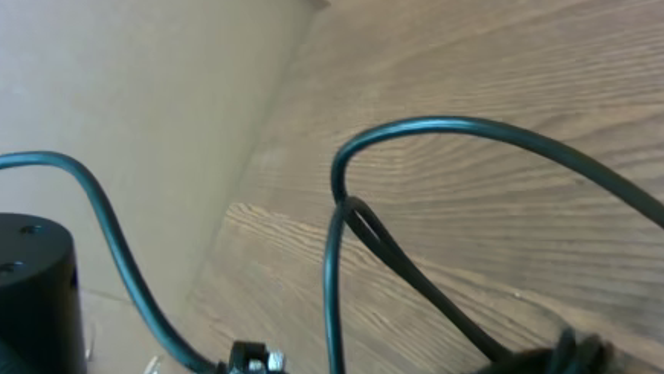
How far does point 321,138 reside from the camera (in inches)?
25.82

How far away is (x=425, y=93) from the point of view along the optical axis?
1.573 feet

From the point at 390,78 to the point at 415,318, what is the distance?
0.977ft

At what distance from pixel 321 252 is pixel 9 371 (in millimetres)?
375

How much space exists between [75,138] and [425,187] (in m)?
0.600

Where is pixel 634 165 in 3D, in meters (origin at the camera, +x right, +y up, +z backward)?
(0.165, 0.012, -0.257)

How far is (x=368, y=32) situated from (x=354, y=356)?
440 mm

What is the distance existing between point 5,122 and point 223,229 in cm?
34.1

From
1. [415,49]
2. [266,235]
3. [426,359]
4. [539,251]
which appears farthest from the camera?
[266,235]

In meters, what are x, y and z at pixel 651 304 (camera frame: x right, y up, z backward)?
(0.152, -0.056, -0.219)

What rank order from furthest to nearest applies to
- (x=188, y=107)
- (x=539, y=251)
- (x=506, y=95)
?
(x=188, y=107) > (x=506, y=95) > (x=539, y=251)

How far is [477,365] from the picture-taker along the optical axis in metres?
0.290

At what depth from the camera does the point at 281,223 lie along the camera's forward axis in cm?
65.4

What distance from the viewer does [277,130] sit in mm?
831

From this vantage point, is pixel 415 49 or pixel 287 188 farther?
pixel 287 188

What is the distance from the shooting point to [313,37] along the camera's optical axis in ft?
2.896

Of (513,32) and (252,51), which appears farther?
(252,51)

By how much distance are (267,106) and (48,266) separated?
769mm

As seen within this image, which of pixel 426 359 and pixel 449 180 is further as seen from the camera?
pixel 449 180

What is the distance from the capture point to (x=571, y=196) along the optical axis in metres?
0.284

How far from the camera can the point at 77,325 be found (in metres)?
0.179

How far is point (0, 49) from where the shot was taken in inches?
29.17

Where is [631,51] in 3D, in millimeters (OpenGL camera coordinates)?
(183, 83, -291)
